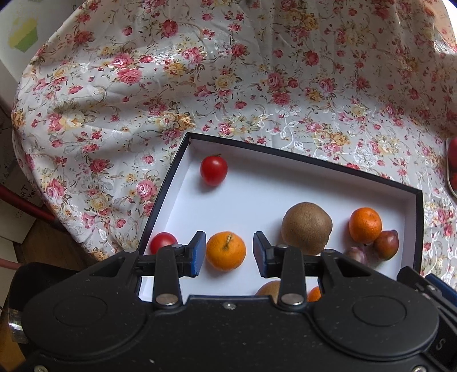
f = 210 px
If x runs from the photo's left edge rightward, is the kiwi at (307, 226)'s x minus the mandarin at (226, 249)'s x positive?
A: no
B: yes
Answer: B
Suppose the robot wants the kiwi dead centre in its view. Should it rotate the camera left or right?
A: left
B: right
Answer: B
